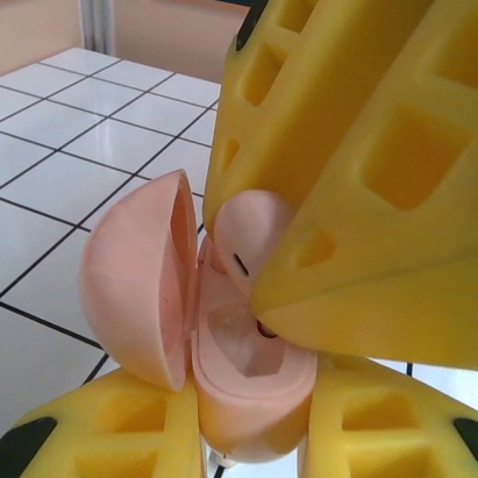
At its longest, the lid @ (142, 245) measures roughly 3.2cm.
